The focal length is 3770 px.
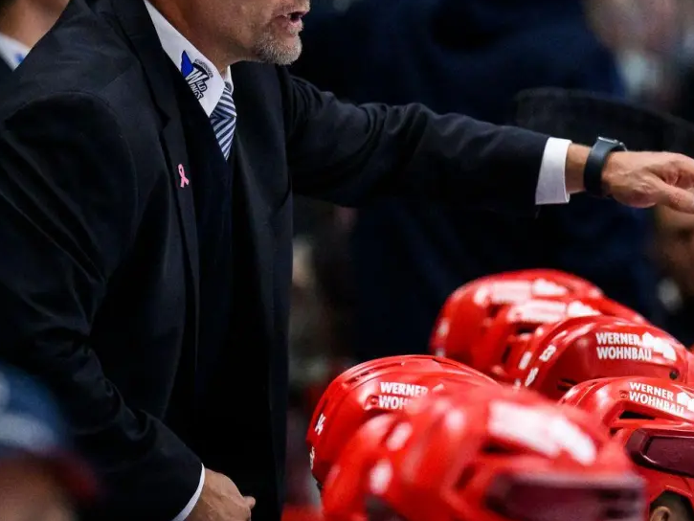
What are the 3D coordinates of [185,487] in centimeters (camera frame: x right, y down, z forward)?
(-22, 31, 514)

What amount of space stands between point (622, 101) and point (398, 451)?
4054 millimetres

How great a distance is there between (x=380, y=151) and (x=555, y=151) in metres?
0.31

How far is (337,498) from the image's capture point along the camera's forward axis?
3.74 meters

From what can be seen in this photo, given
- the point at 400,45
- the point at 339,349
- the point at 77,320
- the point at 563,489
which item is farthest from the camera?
the point at 339,349

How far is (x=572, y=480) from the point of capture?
11.4ft

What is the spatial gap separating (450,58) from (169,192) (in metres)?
3.24

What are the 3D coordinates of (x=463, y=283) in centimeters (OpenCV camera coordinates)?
(26, 5, 836)

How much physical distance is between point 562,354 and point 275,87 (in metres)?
0.65

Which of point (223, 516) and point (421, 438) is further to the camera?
point (223, 516)

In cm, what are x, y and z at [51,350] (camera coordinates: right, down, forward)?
(-38, 12, 491)

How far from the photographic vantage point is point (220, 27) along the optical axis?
549cm

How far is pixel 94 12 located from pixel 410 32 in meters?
3.07

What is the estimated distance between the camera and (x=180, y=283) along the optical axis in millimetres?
5396

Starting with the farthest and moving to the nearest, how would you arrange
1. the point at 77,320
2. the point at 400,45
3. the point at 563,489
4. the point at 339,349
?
the point at 339,349 → the point at 400,45 → the point at 77,320 → the point at 563,489

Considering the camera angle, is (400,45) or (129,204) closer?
(129,204)

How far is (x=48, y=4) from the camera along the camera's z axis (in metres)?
7.14

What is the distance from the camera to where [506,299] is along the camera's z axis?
7.02m

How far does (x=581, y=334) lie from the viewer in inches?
244

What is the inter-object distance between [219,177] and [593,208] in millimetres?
2613

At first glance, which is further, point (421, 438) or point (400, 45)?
point (400, 45)

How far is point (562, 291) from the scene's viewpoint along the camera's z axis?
7.00 meters

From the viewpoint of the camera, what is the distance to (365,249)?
8.76 m
